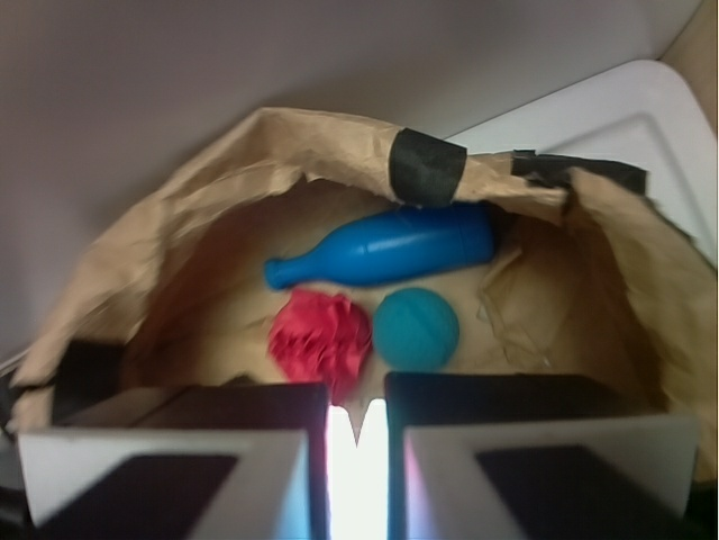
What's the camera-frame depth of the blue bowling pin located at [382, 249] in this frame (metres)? 0.170
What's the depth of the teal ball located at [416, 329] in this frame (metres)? 0.164
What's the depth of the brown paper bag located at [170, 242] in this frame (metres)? 0.124
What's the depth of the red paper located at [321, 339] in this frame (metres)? 0.168
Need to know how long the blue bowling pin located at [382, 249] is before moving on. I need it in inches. 4.4
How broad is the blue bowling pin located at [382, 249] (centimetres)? 3.2
